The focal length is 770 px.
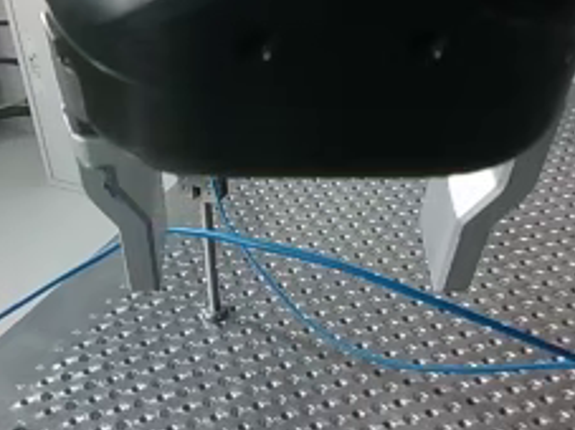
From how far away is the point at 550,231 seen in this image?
0.645 meters

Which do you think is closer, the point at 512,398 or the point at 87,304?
the point at 512,398

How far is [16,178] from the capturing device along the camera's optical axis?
6.977 ft

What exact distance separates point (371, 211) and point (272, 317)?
6.45 inches

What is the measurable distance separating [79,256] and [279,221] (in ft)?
4.098

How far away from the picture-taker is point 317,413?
0.484 metres

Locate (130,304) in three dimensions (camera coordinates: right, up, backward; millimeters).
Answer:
(-119, -68, -577)

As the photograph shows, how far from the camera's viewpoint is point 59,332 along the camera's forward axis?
550 mm

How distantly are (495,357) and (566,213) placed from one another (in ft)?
0.648

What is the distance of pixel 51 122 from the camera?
195.2 centimetres

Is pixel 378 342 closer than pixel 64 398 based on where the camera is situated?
No

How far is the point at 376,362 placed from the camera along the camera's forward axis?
0.519m

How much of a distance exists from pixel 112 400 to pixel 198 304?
0.351 ft

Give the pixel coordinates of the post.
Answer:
(208, 266)

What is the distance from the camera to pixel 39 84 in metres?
1.894

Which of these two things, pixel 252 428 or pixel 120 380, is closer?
pixel 252 428

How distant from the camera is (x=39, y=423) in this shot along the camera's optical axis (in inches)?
18.84

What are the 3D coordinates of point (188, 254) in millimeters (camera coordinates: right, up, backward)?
(-82, -32, -631)
